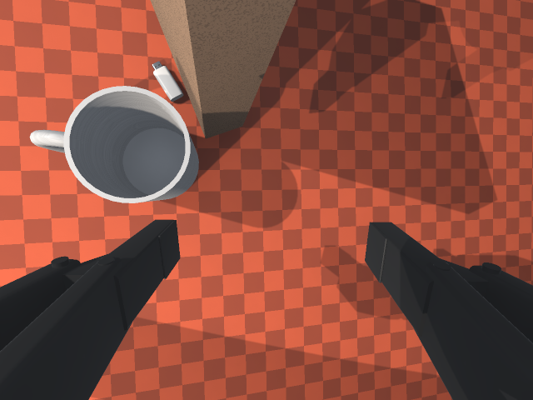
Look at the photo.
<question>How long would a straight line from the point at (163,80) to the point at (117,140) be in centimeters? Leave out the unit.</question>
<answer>7.4</answer>
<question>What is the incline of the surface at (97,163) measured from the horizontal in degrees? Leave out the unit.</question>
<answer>90</answer>
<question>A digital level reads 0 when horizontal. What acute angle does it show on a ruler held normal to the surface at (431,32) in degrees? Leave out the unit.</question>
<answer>90</answer>
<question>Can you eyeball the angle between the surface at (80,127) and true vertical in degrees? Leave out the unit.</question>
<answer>0</answer>
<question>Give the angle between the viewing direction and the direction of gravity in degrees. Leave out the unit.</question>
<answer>12</answer>
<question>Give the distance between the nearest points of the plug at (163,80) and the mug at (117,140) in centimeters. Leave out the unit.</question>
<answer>2.5</answer>
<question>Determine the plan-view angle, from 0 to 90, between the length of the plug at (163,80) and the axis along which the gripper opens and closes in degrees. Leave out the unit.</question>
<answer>57</answer>
